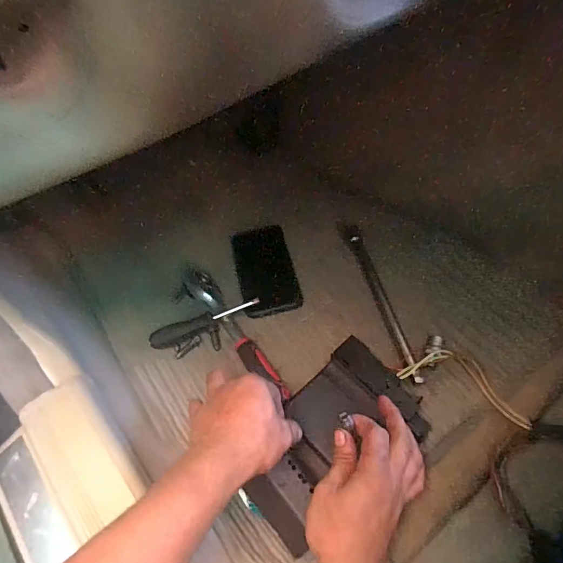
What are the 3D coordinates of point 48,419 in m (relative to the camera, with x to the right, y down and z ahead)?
(-0.216, 0.128, 0.395)

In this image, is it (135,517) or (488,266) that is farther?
(488,266)

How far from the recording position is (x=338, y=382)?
48.1 cm

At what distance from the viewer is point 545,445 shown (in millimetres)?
428

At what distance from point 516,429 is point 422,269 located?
0.731 ft

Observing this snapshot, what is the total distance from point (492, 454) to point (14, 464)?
18.52 inches

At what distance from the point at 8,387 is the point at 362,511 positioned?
1.109 ft

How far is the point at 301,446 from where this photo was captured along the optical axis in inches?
17.21

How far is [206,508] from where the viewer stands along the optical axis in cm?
28.7

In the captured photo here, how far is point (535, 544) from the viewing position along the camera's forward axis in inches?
15.23

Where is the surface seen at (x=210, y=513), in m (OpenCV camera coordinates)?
(-0.049, 0.158, 0.291)

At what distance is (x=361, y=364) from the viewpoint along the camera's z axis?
0.478 m

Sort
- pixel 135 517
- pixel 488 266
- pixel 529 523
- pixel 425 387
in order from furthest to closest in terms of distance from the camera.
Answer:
pixel 488 266 → pixel 425 387 → pixel 529 523 → pixel 135 517

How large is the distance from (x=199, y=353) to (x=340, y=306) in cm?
19.5

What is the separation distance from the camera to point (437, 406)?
482 millimetres

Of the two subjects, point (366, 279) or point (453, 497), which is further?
point (366, 279)

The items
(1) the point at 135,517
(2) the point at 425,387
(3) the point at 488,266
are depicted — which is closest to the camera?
(1) the point at 135,517

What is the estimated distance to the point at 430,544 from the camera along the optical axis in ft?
1.362

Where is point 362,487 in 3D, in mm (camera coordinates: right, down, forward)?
(67, 171, 355)

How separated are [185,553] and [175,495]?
3.4cm

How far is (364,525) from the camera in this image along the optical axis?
0.341 meters

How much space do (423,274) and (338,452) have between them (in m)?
0.286

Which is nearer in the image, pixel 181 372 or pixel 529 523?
pixel 529 523
